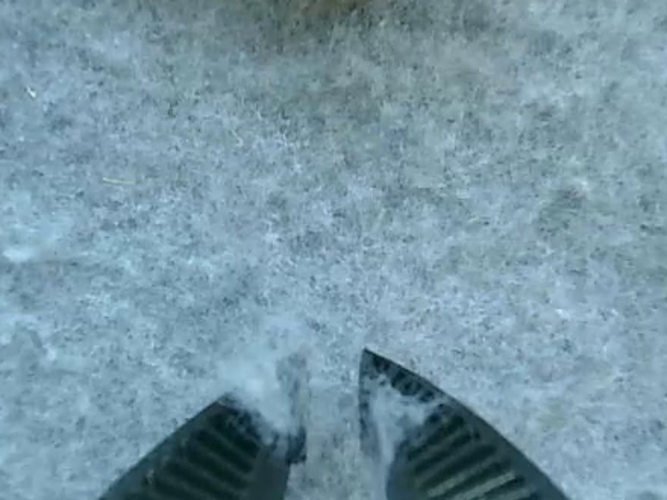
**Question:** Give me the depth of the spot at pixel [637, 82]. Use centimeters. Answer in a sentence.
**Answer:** Along the camera's viewing axis, the spot at pixel [637, 82] is 13 cm out.

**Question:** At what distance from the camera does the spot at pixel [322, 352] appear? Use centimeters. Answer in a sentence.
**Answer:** In this image, the depth of the spot at pixel [322, 352] is roughly 13 cm.

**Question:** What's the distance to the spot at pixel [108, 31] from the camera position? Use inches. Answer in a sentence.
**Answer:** The estimated depth of the spot at pixel [108, 31] from the camera is 5 in.

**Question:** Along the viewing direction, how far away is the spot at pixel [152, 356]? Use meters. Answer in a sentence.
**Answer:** The distance between the lens and the spot at pixel [152, 356] is 0.13 m.

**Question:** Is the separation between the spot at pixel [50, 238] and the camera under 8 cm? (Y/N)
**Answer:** N

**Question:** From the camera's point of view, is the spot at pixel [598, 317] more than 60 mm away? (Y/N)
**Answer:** Y

